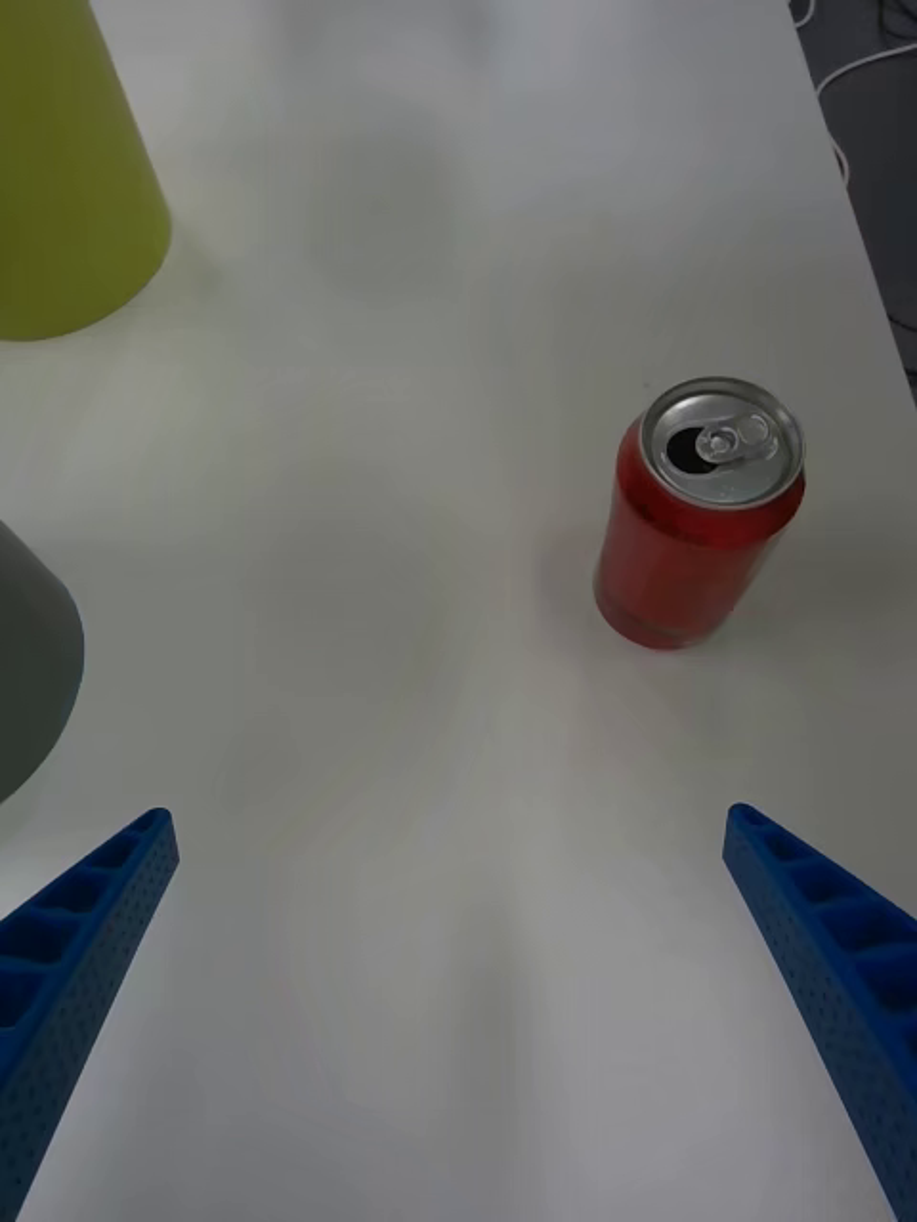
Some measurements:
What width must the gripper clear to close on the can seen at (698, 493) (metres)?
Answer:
0.06
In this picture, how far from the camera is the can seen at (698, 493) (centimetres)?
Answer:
25
